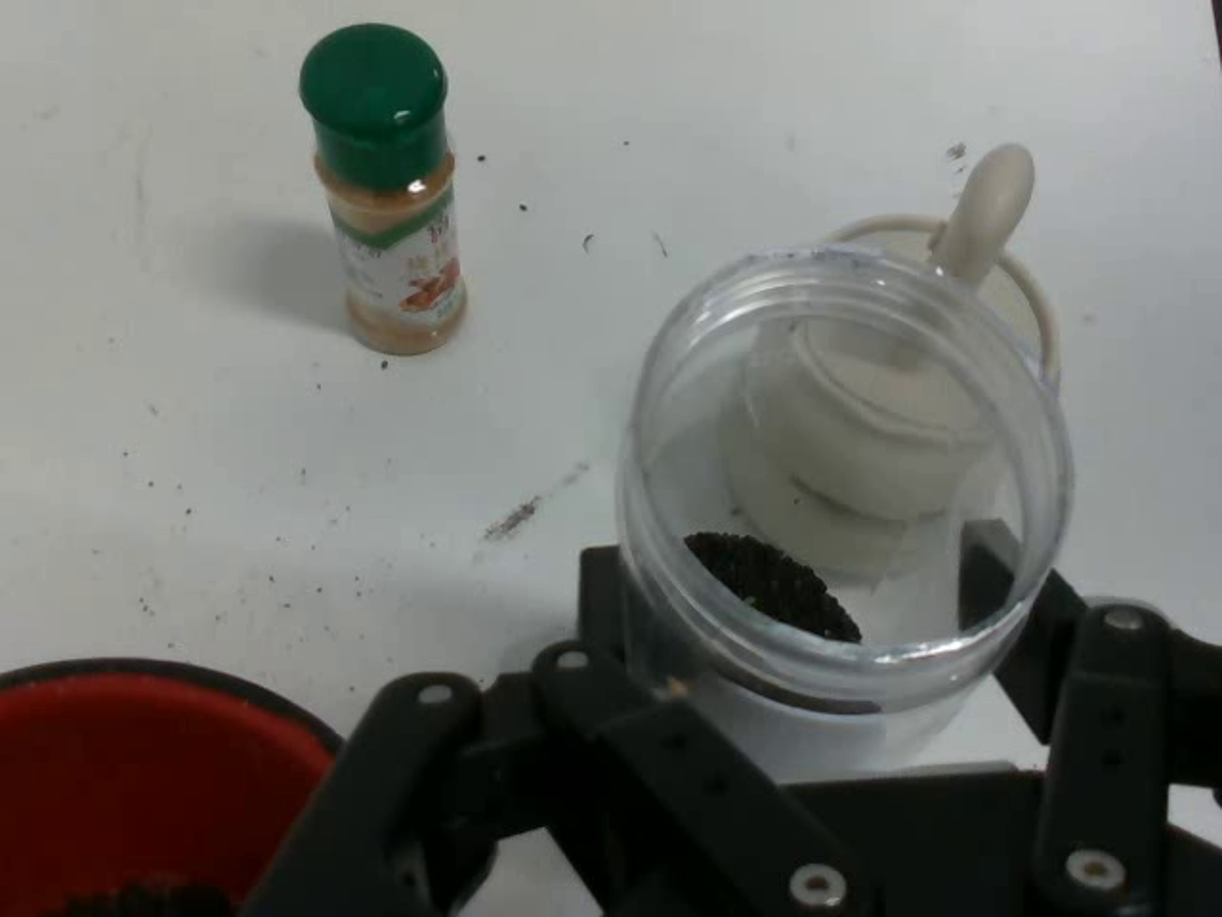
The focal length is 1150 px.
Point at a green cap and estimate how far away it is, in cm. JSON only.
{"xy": [371, 77], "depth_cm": 28.7}
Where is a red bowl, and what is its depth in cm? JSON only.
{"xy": [149, 772], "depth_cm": 26.5}
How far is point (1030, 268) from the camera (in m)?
0.406
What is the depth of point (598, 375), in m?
0.371
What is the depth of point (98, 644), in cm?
31.9
